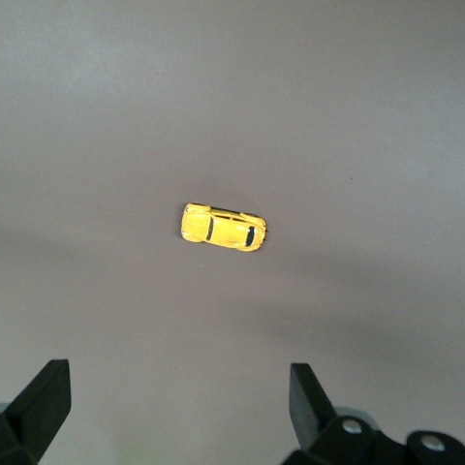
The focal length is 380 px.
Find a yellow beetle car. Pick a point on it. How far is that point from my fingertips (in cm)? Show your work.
Where the fingertips would meet: at (183, 370), depth ≈ 16.4 cm
Yellow beetle car: at (226, 228), depth ≈ 45.2 cm
Forward = object depth - fingertip depth = 45.2 - 16.4 = 28.8 cm
Right of the fingertips ≈ 3.3 cm
Down from the fingertips ≈ -6.7 cm
Total distance = sqrt(forward^2 + right^2 + down^2) = sqrt(28.8^2 + 3.3^2 + (-6.7)^2) = 29.8 cm
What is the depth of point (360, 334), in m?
0.51
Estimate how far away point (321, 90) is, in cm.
44.3
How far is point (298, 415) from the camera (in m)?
0.13
